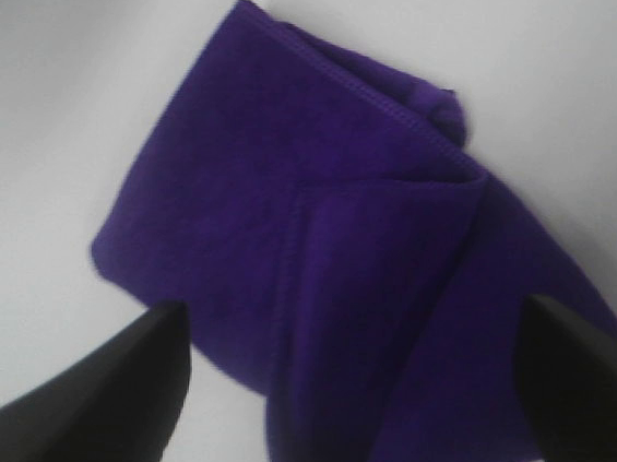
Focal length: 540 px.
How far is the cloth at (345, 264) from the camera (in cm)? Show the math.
Physical size ~ 12.6 cm
Edge pixels: (226, 370), (469, 157)
Size in pixels = sqrt((469 - 226)**2 + (370 - 157)**2) = 323 px
Depth = focal length * physical size / size in pixels = 540 * 12.6 / 323 = 21.1 cm
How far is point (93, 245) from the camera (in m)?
0.226
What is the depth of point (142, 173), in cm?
22.9
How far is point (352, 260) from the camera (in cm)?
20.7
